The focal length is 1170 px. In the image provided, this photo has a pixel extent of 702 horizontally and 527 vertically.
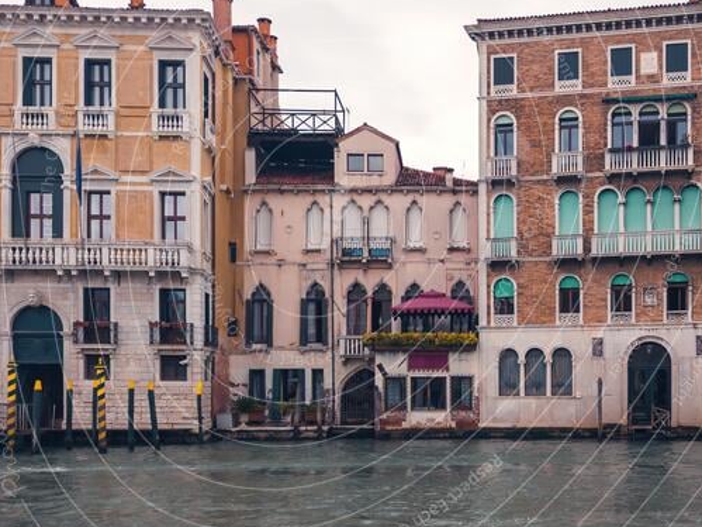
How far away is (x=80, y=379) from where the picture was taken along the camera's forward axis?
3417 cm

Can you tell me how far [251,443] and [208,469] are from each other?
7145 millimetres

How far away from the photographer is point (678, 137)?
35.5 metres

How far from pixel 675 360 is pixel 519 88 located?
960 centimetres

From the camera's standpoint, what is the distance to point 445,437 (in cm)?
3521

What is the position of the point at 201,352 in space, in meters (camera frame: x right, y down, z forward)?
(-4.51, 2.70, 35.24)

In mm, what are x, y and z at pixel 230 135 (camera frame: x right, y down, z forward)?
(-4037, -4248, 38822)

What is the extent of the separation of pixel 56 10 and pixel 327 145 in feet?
35.6

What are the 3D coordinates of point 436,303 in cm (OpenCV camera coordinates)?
(268, 125, 3652)

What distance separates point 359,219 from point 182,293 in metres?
7.31

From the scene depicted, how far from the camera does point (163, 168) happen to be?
1357 inches

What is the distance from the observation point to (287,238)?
129ft

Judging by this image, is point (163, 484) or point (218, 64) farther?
point (218, 64)

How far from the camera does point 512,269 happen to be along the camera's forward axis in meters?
36.7

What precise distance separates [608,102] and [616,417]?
9.59 meters

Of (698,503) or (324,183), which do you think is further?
(324,183)

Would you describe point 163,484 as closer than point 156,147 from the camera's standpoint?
Yes

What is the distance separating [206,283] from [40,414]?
630 centimetres

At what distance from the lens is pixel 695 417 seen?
34.6 meters

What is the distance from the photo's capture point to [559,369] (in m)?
35.9

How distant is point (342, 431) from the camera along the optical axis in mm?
36104
